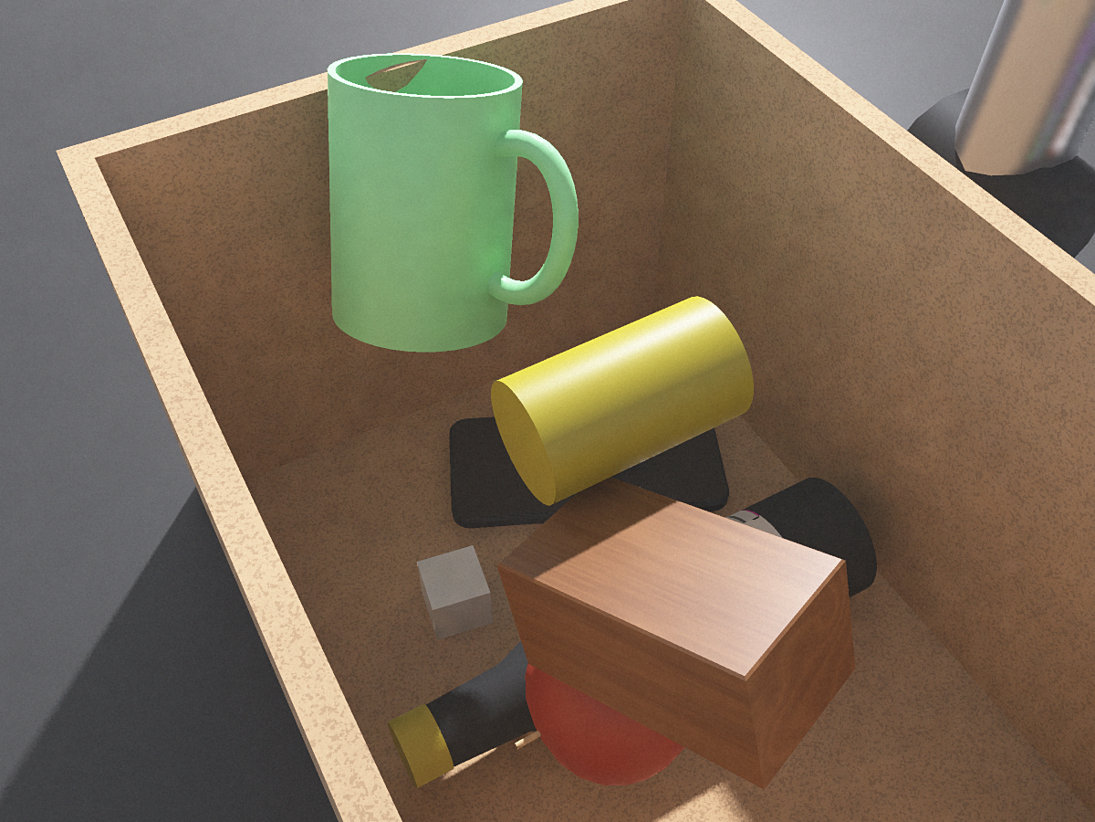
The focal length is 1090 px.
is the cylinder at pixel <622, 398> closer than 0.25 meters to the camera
No

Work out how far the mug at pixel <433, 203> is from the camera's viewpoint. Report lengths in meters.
Approximately 0.424 meters

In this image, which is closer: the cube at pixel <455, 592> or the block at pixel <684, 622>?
The block

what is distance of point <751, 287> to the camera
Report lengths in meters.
Approximately 0.559 meters

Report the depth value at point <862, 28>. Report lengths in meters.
Approximately 0.899 meters

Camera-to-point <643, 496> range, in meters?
Approximately 0.385 meters

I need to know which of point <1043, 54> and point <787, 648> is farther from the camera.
Point <1043, 54>

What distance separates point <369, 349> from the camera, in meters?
Approximately 0.571 meters

